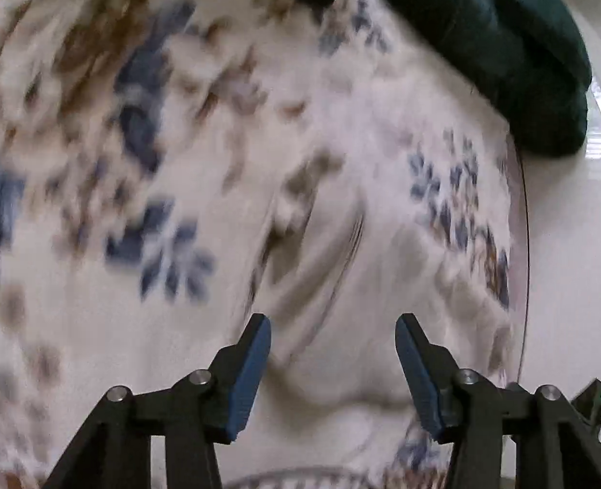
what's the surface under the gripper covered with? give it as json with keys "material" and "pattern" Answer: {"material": "fabric", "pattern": "floral"}
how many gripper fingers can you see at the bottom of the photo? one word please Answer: two
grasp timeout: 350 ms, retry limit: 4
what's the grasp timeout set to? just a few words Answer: 350 ms
Could you estimate how much farther the point at 160,126 is from the camera than the bedspread located at 87,155? Answer: 2.9 cm
How far off is the point at 491,258 from whoever took this picture? Answer: 39.8 cm
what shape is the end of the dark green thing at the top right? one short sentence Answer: its end is rounded.
Does the point at 259,91 or the point at 527,157 sit farther from the camera? Answer: the point at 527,157
Is the point at 443,93 more remote from the camera than the point at 127,93? Write 1 for yes and 0 for no. Answer: 1
